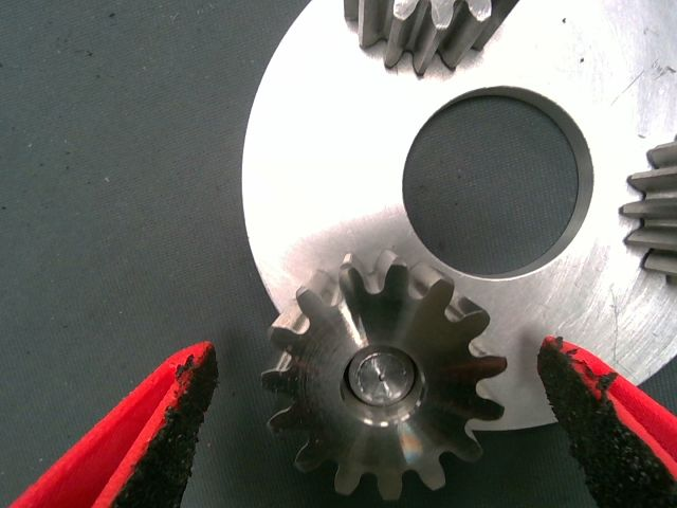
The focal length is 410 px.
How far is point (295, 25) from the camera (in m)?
0.11
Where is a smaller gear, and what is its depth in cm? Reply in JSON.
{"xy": [657, 211], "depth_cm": 9.8}
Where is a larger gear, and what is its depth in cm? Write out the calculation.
Pixel: (379, 373)
Edges: (289, 308), (479, 456)
Size in pixels = √((479 − 289)² + (456 − 308)²) = 241 px
True size ≈ 5.0 cm
Distance = focal length × true size / size in pixels = 410 × 5.0 / 241 = 8.5 cm
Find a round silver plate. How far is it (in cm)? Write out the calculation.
Pixel: (336, 119)
Edges: (245, 214), (618, 214)
Size in pixels = 618 − 245 = 373 px
True size ≈ 10.0 cm
Distance = focal length × true size / size in pixels = 410 × 10.0 / 373 = 11.0 cm
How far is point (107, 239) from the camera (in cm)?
11.8
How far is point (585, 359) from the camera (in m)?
0.09
